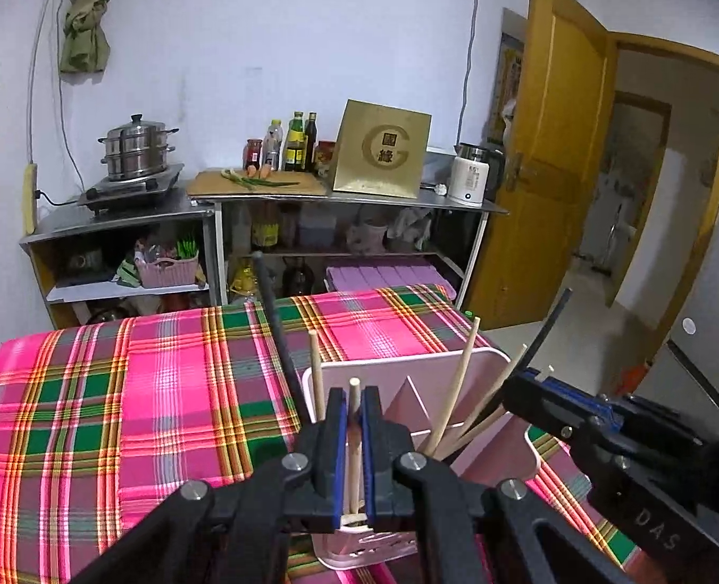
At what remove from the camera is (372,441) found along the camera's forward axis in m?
0.084

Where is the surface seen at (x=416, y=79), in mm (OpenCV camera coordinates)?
(270, -995, 1281)

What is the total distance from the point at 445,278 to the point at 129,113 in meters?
1.633

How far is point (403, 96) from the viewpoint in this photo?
131.2 centimetres

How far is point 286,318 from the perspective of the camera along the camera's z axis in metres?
0.457

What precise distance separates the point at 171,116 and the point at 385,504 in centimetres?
147.0

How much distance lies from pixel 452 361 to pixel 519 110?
1.360m

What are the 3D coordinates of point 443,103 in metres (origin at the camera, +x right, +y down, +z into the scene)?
(0.415, -0.930, 1.377)

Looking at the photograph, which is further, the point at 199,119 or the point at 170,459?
the point at 199,119

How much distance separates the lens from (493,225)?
1.353 m

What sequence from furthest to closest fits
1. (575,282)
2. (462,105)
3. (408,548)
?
1. (575,282)
2. (462,105)
3. (408,548)

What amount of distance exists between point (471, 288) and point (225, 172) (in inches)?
46.85

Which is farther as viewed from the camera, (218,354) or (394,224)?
(394,224)

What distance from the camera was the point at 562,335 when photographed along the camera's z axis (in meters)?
1.837

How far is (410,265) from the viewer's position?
5.086 ft

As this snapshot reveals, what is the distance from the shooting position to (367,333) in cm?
45.1

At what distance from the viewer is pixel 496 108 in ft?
4.763

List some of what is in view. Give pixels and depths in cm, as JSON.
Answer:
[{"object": "plaid table", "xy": [132, 404], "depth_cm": 27.6}]
